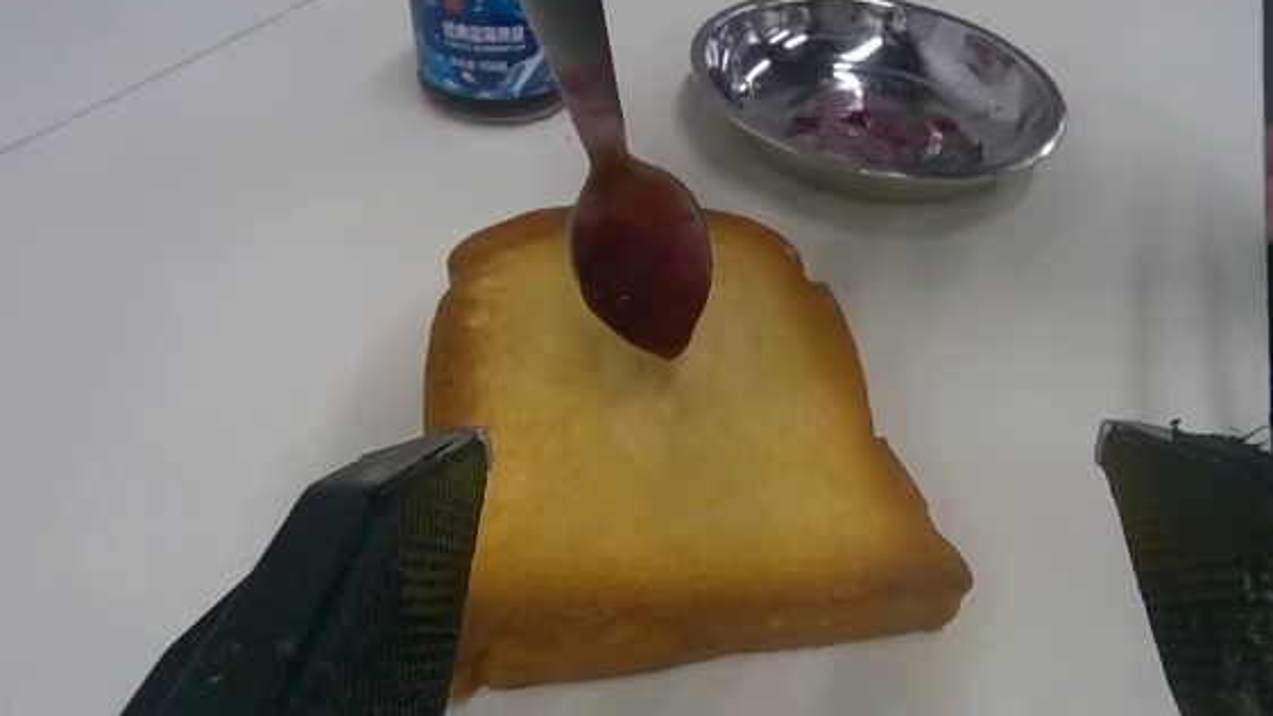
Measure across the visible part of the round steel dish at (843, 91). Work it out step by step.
Real size ≈ 13.4 cm
Endpoints: (691, 61), (1062, 135)
Size in the image = sqrt((1062 - 691)^2 + (135 - 61)^2) = 378 px
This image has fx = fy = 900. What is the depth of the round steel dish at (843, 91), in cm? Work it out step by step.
Distance = focal length * real size / size in the image = 900 * 13.4 / 378 = 31.9 cm
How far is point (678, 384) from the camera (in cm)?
20.7
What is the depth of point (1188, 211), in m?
0.325
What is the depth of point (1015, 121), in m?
0.327
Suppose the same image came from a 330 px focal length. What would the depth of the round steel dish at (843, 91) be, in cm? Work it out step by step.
Distance = focal length * real size / size in the image = 330 * 13.4 / 378 = 11.7 cm
